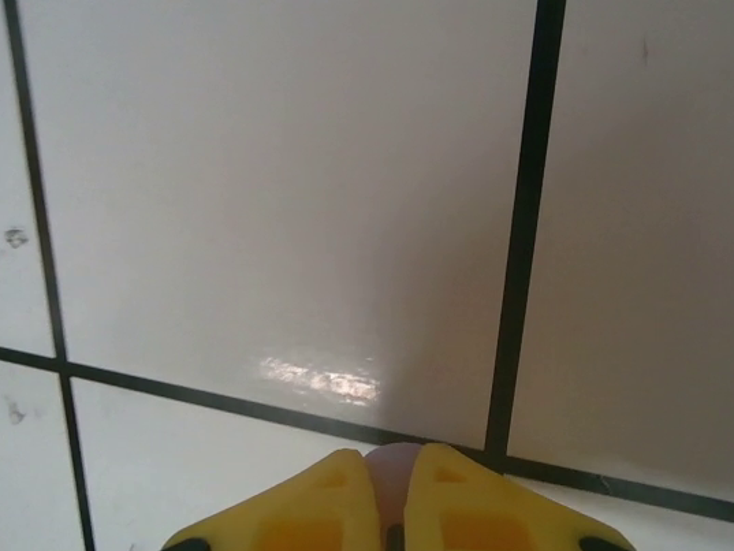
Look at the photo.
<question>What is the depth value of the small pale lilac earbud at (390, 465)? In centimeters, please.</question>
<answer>It's 9.8 centimetres away.</answer>
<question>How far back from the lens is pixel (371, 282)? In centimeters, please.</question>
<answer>About 9.6 centimetres.</answer>
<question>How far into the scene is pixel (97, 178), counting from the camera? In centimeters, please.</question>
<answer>The depth is 10.9 centimetres.</answer>
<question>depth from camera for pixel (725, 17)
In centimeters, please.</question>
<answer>Close to 7.0 centimetres.</answer>
